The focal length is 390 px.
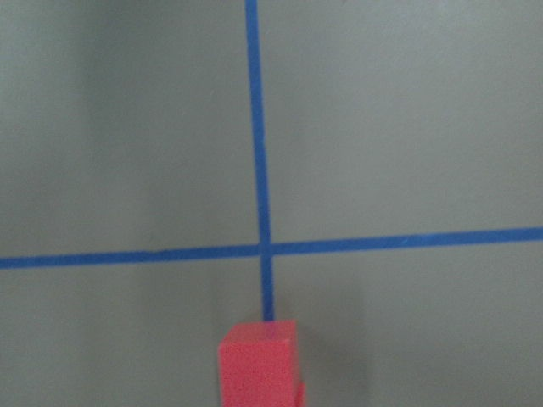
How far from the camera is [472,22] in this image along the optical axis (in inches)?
11.30

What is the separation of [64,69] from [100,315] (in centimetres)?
21.5

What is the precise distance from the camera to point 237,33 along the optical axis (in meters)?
0.314

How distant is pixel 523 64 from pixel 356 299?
213 mm

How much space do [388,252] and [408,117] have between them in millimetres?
104

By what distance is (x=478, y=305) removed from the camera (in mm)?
292

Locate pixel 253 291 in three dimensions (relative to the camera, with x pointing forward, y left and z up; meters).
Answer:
(0.317, 0.015, -0.072)

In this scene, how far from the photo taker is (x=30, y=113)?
0.343 m

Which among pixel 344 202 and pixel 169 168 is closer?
pixel 344 202

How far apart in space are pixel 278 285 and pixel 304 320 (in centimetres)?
3.5

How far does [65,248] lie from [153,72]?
0.170m

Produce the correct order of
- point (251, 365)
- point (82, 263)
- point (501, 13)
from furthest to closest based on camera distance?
point (82, 263) → point (501, 13) → point (251, 365)

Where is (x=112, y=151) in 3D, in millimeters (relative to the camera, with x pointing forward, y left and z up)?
(333, 135, 43)

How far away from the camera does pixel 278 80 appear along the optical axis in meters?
0.310

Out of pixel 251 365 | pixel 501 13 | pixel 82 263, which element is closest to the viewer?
pixel 251 365

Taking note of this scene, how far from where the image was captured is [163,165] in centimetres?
32.6

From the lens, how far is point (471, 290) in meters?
0.293

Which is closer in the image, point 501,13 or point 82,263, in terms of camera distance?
point 501,13

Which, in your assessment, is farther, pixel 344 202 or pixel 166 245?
pixel 166 245

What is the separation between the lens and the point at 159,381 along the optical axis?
0.331 metres

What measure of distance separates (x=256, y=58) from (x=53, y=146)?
19.2 cm

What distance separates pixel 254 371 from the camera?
0.255m

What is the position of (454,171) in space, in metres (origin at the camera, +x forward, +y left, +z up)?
(0.292, -0.136, 0.023)
